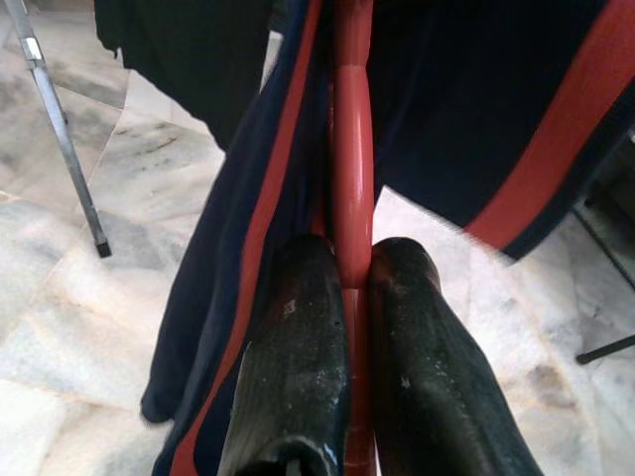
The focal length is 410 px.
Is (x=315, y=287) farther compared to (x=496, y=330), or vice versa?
(x=496, y=330)

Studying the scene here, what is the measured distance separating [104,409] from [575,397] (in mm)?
994

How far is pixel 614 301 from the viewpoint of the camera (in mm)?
1108

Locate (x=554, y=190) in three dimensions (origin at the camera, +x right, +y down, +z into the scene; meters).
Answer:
(0.063, -0.013, 0.108)

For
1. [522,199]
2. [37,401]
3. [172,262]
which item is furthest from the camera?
[172,262]

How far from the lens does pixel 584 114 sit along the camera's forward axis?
0.094m

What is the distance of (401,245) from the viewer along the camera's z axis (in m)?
0.091

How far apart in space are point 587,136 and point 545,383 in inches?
39.76

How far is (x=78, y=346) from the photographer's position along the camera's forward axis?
719 mm

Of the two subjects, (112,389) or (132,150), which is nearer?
(112,389)

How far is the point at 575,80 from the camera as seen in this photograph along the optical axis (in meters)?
0.091

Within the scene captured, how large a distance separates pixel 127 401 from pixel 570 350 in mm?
998

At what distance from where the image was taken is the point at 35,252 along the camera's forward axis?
78.9cm

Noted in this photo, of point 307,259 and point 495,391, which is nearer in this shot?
point 495,391

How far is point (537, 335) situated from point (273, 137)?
3.566ft

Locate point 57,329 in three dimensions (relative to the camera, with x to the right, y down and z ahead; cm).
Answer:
(-48.0, 16.3, 72.5)

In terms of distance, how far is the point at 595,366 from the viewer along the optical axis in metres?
0.981

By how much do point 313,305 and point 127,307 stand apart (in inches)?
32.02

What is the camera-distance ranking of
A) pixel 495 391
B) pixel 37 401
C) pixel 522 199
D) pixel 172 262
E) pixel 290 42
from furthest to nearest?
pixel 172 262
pixel 37 401
pixel 522 199
pixel 290 42
pixel 495 391

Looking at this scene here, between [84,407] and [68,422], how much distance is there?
30mm

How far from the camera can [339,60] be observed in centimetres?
8.9

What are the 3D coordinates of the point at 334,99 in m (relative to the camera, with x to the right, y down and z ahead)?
(0.003, -0.032, 0.090)

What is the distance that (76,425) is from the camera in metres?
0.656
